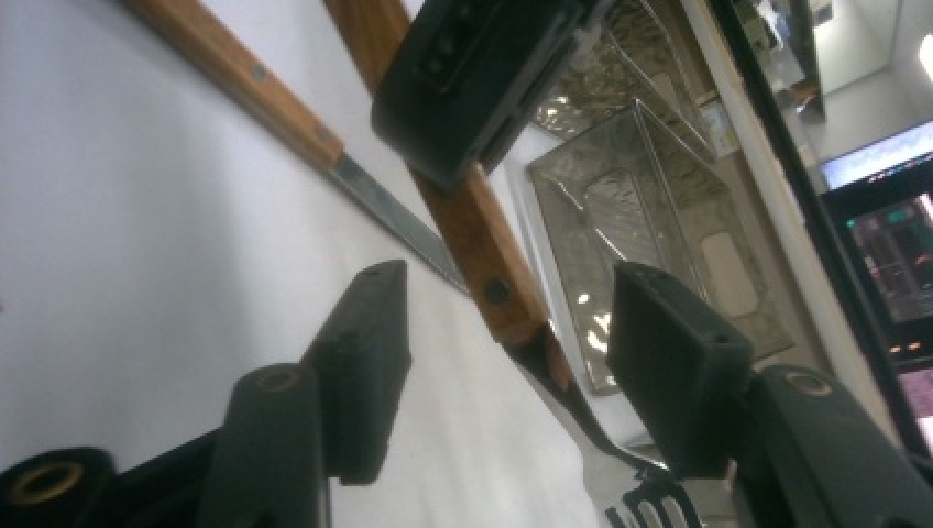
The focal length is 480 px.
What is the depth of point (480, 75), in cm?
8.5
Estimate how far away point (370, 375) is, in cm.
7.3
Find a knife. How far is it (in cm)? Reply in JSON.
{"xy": [227, 62], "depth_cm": 14.6}
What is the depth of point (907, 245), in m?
1.415
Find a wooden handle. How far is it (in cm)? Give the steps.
Position in the image: (185, 25)
Opposite edges: (224, 90), (253, 57)
Size in the image = sqrt((253 - 224)^2 + (90 - 57)^2) = 44 px
Actual size ≈ 1.4 cm
Distance from the camera = focal length * actual size / size in the image = 480 * 1.4 / 44 = 15.3 cm
